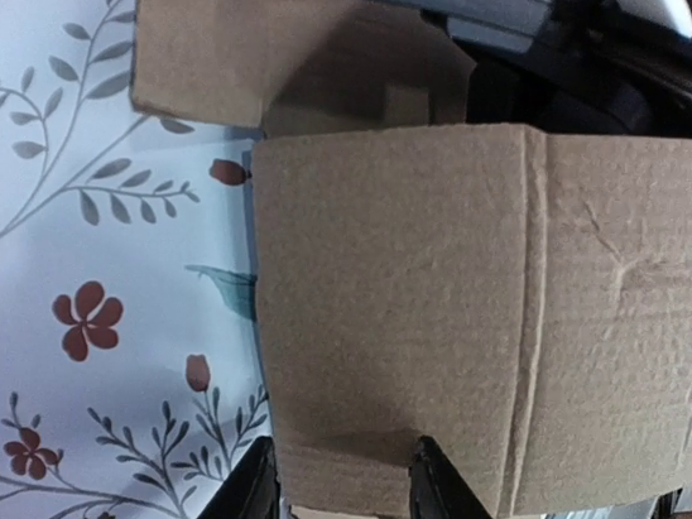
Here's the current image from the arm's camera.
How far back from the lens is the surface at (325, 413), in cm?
Maybe 9.9 centimeters.
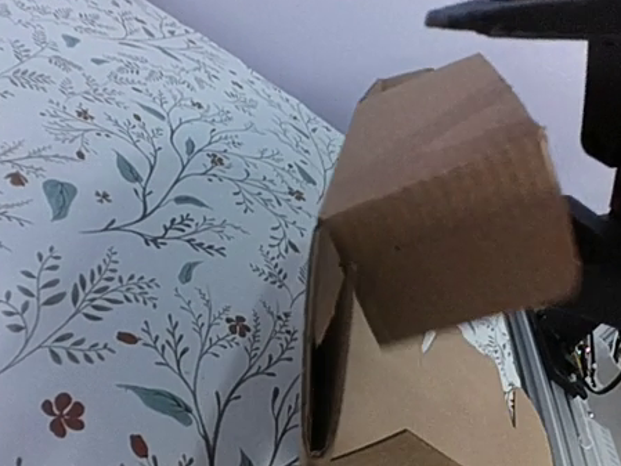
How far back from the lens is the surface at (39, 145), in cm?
Maybe 23.8 centimeters.
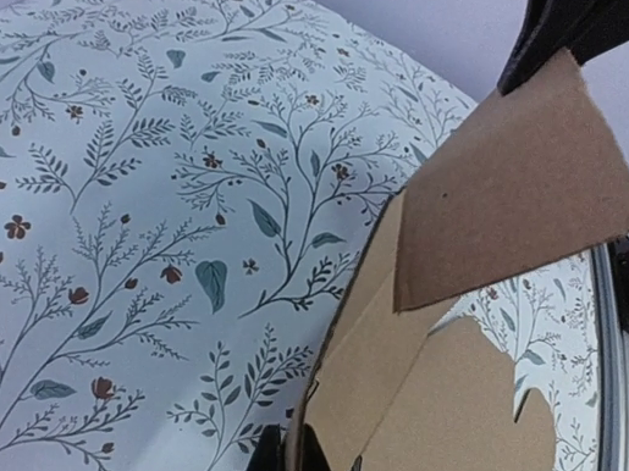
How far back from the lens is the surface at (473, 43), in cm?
Maybe 53.3 centimeters.
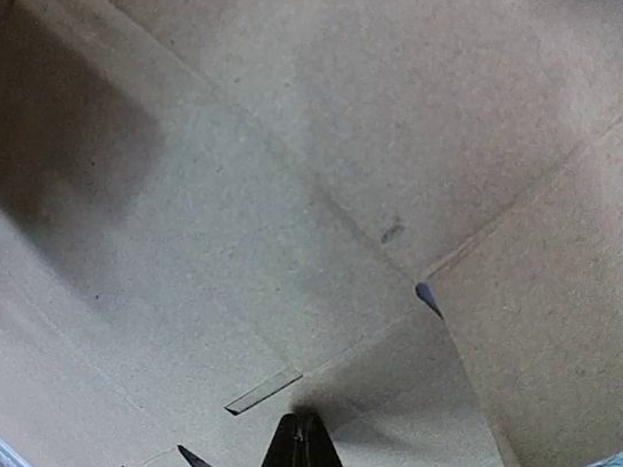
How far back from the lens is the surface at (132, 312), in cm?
Maybe 9.4 centimeters.
